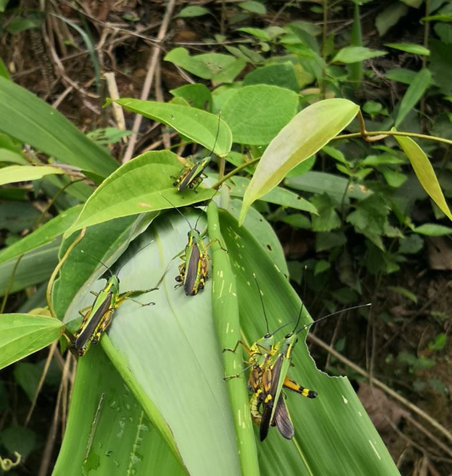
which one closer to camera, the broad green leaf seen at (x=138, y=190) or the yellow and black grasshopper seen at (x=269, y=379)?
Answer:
yellow and black grasshopper
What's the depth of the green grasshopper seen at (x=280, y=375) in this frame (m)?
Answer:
0.294
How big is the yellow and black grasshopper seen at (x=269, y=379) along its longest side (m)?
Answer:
0.066
